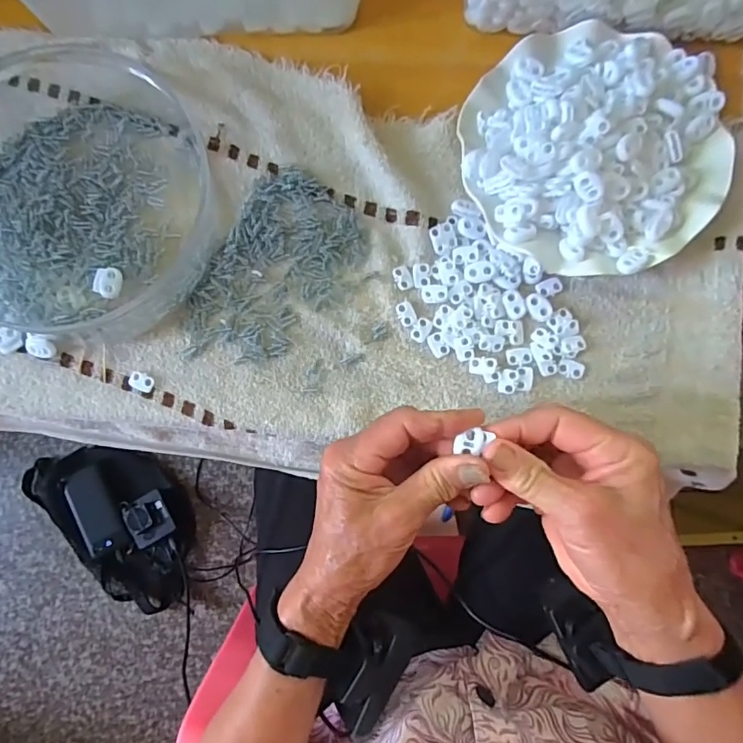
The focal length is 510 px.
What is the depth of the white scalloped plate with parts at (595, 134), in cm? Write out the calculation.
Edges: (460, 147), (734, 147)
True size ≈ 19.8 cm
Size in pixels = 734 - 460 = 274 px
Distance = focal length × true size / size in pixels = 510 × 19.8 / 274 = 36.9 cm
